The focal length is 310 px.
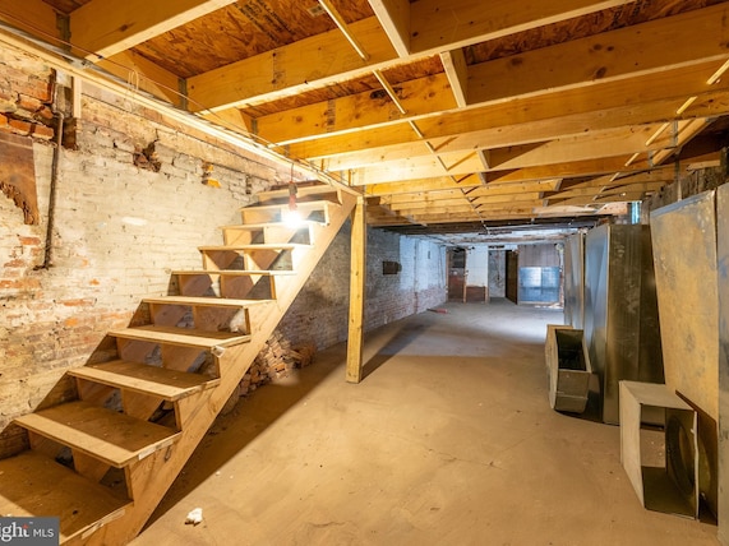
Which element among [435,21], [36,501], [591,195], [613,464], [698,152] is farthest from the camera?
[591,195]

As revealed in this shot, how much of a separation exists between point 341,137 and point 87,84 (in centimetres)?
161

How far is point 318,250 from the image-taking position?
249 centimetres

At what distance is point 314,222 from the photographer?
2435 millimetres

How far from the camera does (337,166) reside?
2.77m

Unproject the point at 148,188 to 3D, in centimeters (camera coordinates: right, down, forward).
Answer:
(-155, -61, 234)

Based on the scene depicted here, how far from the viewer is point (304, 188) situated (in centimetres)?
315

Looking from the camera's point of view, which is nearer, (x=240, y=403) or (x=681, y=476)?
(x=681, y=476)

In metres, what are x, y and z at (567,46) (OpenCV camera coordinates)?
(0.93, -1.04, 1.39)

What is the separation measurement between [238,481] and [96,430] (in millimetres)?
799

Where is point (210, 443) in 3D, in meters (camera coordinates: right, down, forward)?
(-1.10, 1.22, 2.31)

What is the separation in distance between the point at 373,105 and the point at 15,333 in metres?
2.36

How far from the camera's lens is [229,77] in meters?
1.75

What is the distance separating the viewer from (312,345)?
4126mm

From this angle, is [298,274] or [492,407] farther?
[492,407]

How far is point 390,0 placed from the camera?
1072 mm

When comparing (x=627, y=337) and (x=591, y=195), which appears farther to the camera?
(x=591, y=195)

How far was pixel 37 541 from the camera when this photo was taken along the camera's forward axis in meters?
1.31

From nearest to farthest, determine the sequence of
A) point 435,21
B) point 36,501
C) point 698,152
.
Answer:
point 435,21
point 36,501
point 698,152

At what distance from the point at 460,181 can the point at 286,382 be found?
9.14 feet

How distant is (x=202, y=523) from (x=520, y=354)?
13.9ft

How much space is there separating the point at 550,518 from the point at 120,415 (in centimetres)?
238

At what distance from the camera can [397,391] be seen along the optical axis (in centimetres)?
319
